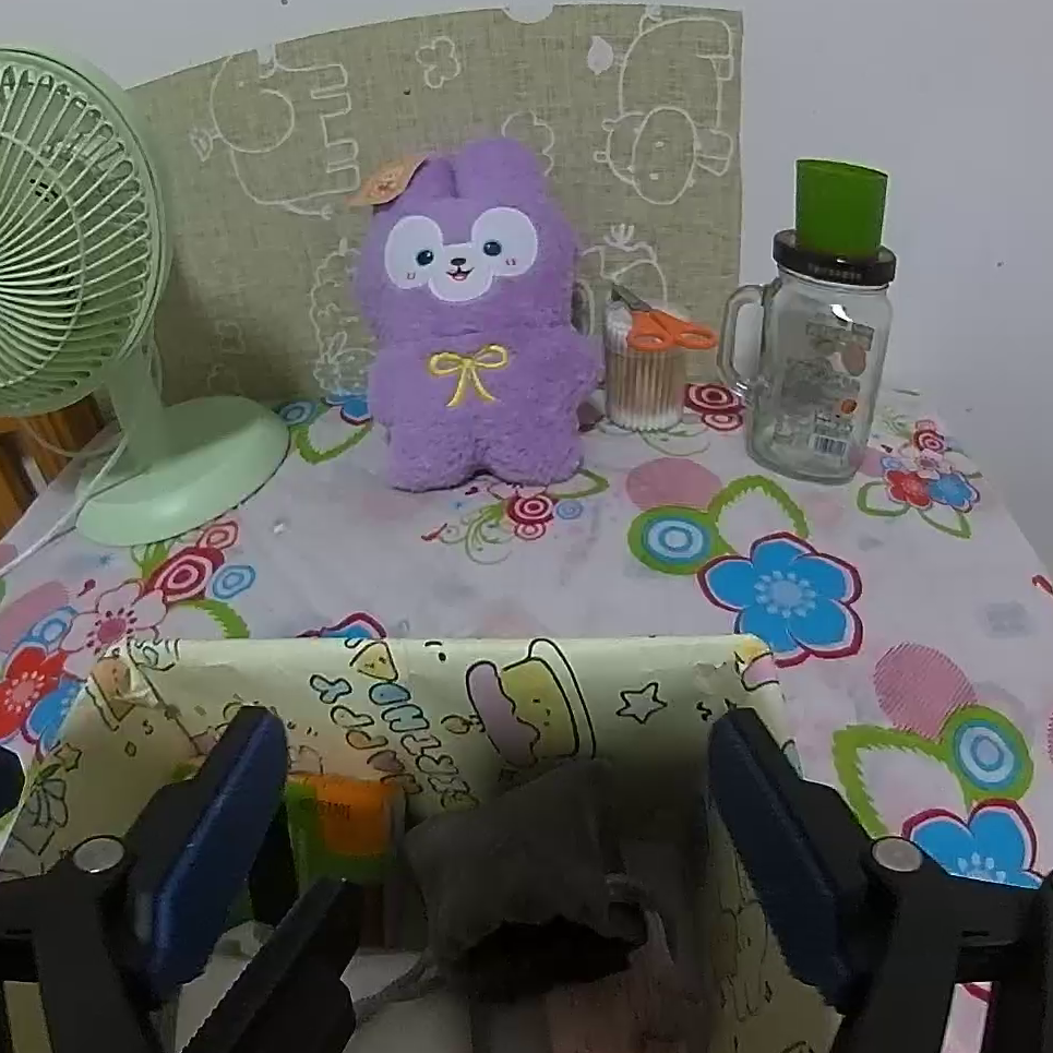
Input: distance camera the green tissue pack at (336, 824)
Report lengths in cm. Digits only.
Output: 17.7
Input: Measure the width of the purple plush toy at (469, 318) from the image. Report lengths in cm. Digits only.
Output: 12.1
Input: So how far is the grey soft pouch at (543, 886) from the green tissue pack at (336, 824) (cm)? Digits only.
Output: 6.7
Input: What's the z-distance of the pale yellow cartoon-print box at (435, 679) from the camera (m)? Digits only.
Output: 0.176
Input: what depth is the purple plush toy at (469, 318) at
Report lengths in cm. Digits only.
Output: 35.8
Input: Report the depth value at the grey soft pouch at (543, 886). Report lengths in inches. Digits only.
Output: 5.6
